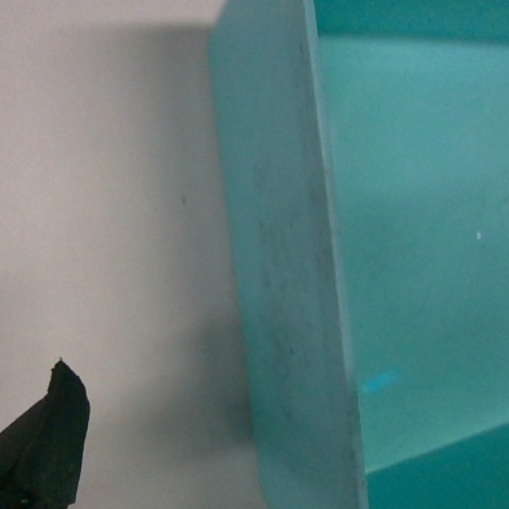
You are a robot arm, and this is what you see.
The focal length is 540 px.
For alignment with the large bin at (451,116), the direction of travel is right.
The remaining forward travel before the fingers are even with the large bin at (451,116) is 21cm.
